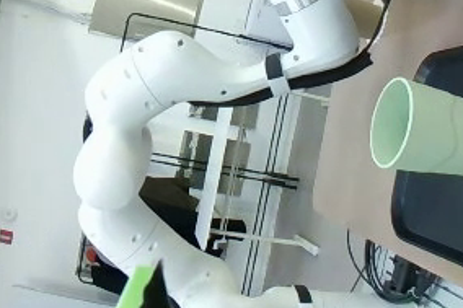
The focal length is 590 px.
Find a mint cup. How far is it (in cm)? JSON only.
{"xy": [427, 131], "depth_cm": 51.0}
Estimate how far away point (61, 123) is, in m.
4.134
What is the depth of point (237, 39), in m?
4.499
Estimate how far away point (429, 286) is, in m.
0.974
